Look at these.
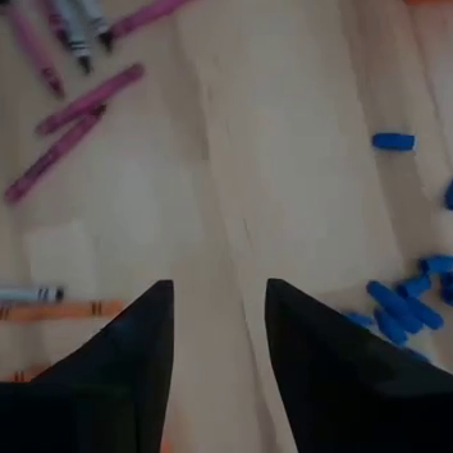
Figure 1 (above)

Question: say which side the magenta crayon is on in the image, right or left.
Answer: left

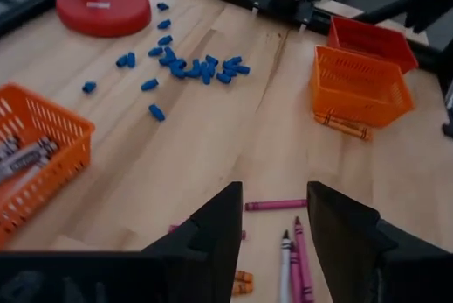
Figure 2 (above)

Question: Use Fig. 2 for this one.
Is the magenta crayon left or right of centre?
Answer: right

